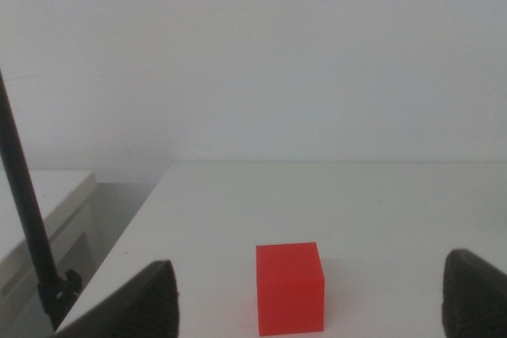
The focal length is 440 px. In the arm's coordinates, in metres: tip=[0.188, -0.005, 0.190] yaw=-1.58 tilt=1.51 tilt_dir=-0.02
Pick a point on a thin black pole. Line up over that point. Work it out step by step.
Thin black pole: at (18, 175)
Where the gripper would land: below the image
Offset right in the image ≈ -0.280 m
Offset up in the image ≈ 0.306 m
Image right, in the arm's axes = (cos(yaw), sin(yaw)) = (cos(-1.58), sin(-1.58)) = (-0.009, -1.000)
Image up, in the arm's axes = (-sin(yaw), cos(yaw)) = (1.000, -0.009)
Move = offset right × image right + offset up × image up = -0.280 × (-0.009, -1.000) + 0.306 × (1.000, -0.009) = (0.309, 0.277) m
New position = tip + move = (0.188, -0.005) + (0.309, 0.277) = (0.497, 0.272) m
Distance to move = √(0.309² + 0.277²) = 0.415 m
Lined up before the move (within 0.02 m)? 0.415 ≥ 0.02, so no
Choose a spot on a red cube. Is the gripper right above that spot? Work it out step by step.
Red cube: at (291, 287)
Where the gripper would land: below the image
Offset right in the image ≈ -0.008 m
Offset up in the image ≈ 0.175 m
Image right, in the arm's axes = (cos(yaw), sin(yaw)) = (cos(-1.58), sin(-1.58)) = (-0.009, -1.000)
Image up, in the arm's axes = (-sin(yaw), cos(yaw)) = (1.000, -0.009)
Move = offset right × image right + offset up × image up = -0.008 × (-0.009, -1.000) + 0.175 × (1.000, -0.009) = (0.175, 0.006) m
New position = tip + move = (0.188, -0.005) + (0.175, 0.006) = (0.363, 0.001) m
Distance to move = √(0.175² + 0.006²) = 0.175 m
Lined up (within 0.02 m)? 0.175 ≥ 0.02, so no
